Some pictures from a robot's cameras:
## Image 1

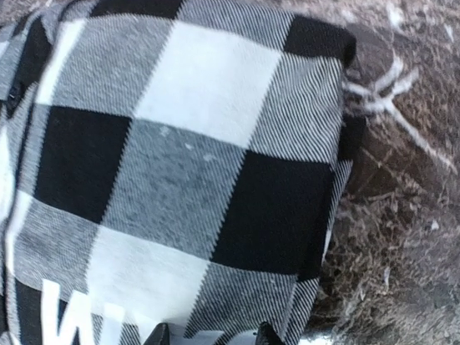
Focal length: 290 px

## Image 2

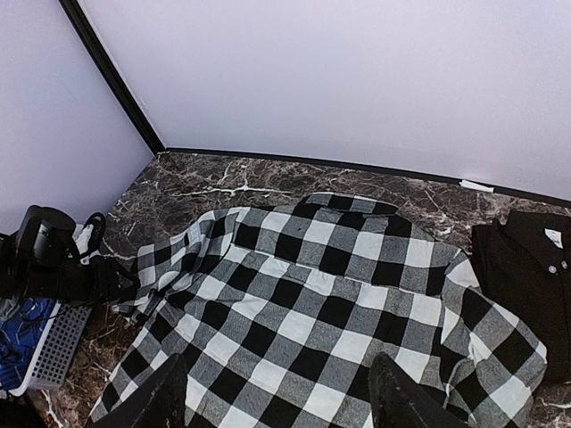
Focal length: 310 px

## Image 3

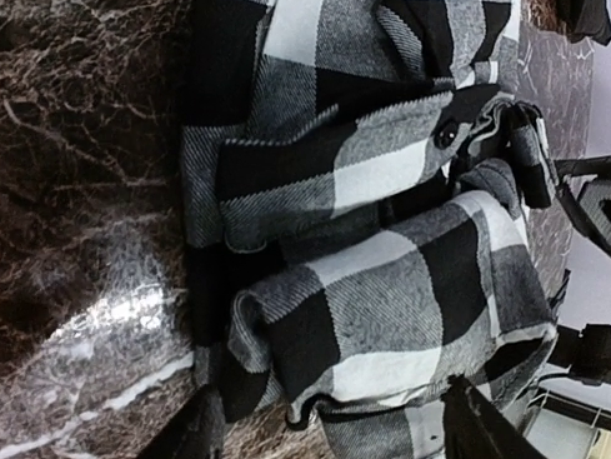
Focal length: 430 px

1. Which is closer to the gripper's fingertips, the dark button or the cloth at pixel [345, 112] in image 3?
cloth
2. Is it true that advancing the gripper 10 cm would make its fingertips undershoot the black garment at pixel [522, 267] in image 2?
Yes.
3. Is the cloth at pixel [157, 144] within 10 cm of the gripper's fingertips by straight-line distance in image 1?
Yes.
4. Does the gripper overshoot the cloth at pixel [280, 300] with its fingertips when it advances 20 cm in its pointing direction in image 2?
No.
